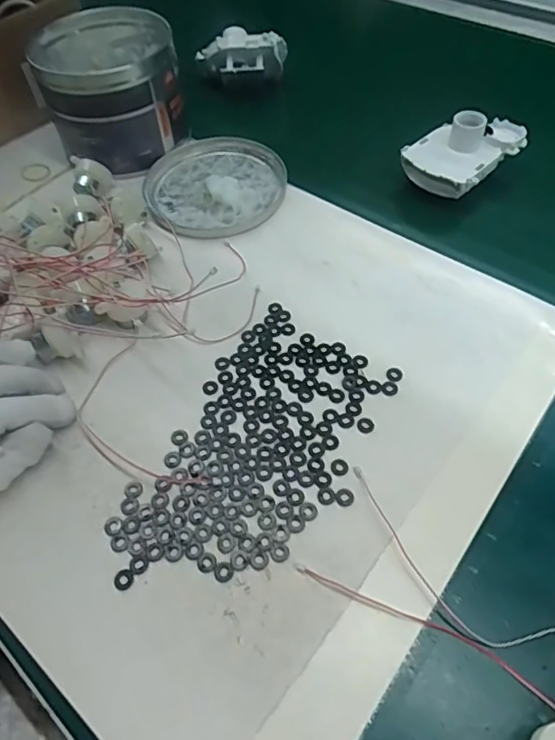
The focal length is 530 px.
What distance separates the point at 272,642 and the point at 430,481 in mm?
126

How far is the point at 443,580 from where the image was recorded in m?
0.290

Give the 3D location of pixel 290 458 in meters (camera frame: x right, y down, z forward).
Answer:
(0.008, 0.054, 0.332)

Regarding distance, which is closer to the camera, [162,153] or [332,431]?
[332,431]

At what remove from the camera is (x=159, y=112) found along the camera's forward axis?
1.510ft

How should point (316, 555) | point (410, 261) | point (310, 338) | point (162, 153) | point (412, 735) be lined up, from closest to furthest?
point (412, 735)
point (316, 555)
point (310, 338)
point (410, 261)
point (162, 153)

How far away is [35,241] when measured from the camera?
40.9 cm

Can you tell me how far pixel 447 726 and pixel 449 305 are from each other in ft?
0.861

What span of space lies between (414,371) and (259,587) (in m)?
0.173

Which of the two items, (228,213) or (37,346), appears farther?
(228,213)

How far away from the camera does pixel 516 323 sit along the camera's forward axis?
384 millimetres

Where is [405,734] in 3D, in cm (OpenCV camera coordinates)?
(6.0, 16.8, 25.7)

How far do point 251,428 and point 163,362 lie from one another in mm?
84

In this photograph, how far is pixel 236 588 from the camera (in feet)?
0.954

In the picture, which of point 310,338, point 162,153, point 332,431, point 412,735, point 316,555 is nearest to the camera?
point 412,735

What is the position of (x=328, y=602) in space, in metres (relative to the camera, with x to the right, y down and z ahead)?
(0.027, 0.122, 0.287)

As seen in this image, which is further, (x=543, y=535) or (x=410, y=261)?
(x=410, y=261)

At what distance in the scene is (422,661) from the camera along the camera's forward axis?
0.271 m

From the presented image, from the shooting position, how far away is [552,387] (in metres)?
0.352

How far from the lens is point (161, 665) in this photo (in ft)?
0.900

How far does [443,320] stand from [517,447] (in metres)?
0.107

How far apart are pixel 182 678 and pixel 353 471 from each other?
0.142m

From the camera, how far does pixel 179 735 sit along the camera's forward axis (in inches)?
10.19
